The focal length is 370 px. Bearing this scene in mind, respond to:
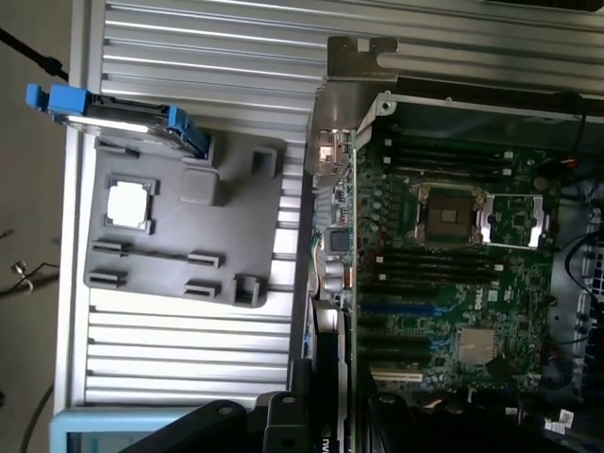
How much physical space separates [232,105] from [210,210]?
0.429 ft

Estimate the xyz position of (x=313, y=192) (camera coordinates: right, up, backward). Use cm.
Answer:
(1.5, 4.5, -43.0)

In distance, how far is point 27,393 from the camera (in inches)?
48.57

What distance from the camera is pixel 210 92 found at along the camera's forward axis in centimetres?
44.7

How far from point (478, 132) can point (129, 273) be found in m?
0.429

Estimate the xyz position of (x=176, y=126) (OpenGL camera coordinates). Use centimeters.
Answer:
(-9.8, 8.1, -29.0)

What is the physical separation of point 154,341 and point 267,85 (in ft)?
1.128

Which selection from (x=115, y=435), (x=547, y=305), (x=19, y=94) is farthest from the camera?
(x=19, y=94)

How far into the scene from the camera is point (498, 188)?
45.2 cm

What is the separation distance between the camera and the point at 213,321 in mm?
461

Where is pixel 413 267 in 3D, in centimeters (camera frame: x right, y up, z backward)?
(13.6, -4.4, -44.7)

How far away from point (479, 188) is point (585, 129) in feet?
0.423

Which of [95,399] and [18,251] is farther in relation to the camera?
[18,251]

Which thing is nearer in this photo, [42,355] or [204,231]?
[204,231]

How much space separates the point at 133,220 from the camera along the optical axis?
1.394 feet

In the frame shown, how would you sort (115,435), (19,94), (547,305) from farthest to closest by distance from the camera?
(19,94), (547,305), (115,435)

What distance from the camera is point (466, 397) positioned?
18.10 inches

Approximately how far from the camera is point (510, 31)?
464 mm

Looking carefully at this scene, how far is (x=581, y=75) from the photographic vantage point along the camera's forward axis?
468 mm

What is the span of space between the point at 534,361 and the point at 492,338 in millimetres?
75

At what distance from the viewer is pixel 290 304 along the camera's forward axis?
46.3 cm

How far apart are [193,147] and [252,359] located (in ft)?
0.871

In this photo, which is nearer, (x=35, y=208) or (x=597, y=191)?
(x=597, y=191)
